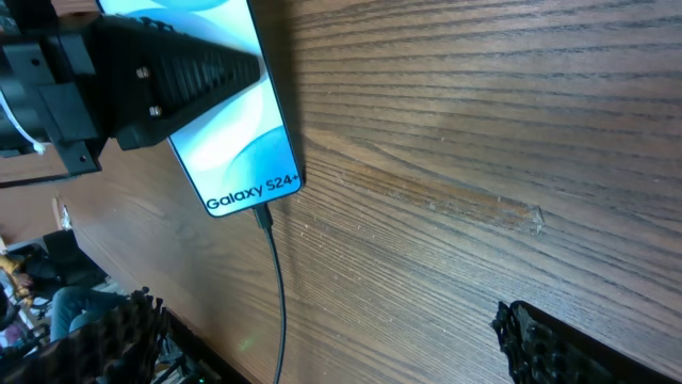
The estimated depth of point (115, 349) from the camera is 7.2 cm.
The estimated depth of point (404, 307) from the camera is 25.4 cm.
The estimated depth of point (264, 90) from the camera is 22.4 cm.
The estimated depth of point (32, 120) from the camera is 17.2 cm.
